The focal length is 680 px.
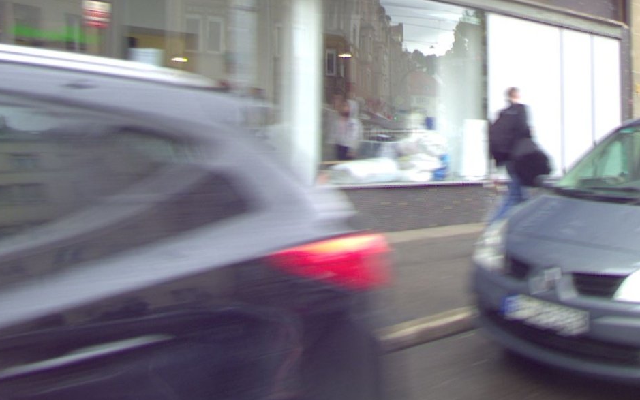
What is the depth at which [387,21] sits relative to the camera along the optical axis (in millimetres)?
10255

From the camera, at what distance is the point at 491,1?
363 inches

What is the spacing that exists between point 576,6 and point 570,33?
757 mm

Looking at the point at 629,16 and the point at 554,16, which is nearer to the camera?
the point at 554,16

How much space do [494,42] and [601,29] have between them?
276 cm

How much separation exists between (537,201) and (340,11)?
704 centimetres

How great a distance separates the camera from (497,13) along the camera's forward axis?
934 centimetres

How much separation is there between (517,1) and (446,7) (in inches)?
43.3

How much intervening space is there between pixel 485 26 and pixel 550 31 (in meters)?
1.29

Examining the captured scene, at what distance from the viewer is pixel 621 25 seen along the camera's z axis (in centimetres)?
1127

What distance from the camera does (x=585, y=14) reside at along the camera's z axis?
10594 millimetres

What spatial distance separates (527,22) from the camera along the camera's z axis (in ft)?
32.0

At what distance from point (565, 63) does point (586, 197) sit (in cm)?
686

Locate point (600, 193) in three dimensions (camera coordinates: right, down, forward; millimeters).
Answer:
(1860, -38, 4369)

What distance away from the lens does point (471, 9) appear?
30.6 feet

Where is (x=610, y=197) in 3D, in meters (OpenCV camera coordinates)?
(1.87, -0.01, 4.24)

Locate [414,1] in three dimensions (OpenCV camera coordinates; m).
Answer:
(1.41, -2.84, 9.76)

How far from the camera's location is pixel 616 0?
11567 mm

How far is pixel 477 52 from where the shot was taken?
9.45 m
